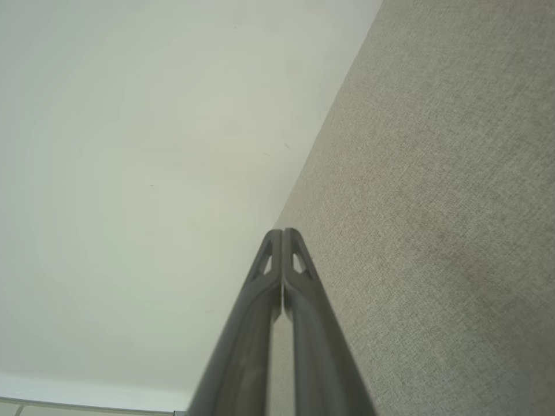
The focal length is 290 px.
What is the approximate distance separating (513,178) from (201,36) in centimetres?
49.0

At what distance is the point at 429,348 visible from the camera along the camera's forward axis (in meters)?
0.155

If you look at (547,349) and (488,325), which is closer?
(547,349)

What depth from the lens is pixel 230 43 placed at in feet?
1.633

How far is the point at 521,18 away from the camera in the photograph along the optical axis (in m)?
0.170

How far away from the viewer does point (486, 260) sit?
14.2 centimetres

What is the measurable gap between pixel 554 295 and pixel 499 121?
105 millimetres

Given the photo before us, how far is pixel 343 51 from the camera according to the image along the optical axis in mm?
525

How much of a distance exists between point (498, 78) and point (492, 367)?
17.0 centimetres

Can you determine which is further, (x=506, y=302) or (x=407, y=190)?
(x=407, y=190)

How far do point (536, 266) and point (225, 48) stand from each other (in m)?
0.519

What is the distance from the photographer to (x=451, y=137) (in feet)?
0.631

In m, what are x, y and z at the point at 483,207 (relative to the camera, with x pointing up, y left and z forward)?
(0.000, -0.116, 0.155)

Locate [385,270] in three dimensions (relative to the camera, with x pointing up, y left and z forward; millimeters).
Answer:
(-48, -83, 213)

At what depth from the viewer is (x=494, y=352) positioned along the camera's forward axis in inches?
4.84

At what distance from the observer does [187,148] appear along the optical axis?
21.11 inches

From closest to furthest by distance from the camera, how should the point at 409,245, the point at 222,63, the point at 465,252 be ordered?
the point at 465,252 → the point at 409,245 → the point at 222,63

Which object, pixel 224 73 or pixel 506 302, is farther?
pixel 224 73

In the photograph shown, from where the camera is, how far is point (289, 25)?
0.508 m

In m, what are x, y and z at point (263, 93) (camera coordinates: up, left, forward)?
(0.212, 0.025, 0.545)

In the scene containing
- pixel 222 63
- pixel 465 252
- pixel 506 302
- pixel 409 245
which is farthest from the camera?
pixel 222 63

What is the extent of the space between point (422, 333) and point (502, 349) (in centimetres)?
4.7

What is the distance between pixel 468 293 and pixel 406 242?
0.201 ft
